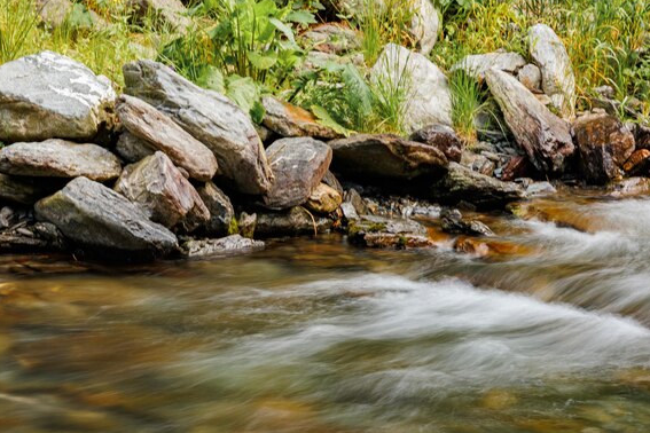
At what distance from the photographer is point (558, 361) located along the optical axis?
3026 mm

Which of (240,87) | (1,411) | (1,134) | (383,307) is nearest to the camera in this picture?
(1,411)

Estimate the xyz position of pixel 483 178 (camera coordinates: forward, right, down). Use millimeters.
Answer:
(6081, 1289, -313)

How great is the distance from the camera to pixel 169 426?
241 centimetres

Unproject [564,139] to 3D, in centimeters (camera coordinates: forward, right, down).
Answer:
(687, 221, -71)

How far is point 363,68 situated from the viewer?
7261 mm

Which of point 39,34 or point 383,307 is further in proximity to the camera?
point 39,34

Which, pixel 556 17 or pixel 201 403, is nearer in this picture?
pixel 201 403

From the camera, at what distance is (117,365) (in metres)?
2.94

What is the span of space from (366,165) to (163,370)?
3.34 metres

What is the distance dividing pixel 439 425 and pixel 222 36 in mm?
4629

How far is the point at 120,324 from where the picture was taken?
11.3 feet

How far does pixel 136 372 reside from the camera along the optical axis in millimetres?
2873

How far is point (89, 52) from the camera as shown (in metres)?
6.35

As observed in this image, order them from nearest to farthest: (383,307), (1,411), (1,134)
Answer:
(1,411)
(383,307)
(1,134)

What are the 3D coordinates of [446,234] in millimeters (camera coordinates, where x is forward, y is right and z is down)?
(5315, 865, 126)

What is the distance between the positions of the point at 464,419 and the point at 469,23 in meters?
6.97

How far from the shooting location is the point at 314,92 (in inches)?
259

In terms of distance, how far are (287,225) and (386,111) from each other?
192cm

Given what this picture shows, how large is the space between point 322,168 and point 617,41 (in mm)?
4475

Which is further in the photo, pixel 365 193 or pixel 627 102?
pixel 627 102

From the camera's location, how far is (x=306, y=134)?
5896 millimetres

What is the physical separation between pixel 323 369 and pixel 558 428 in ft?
3.35
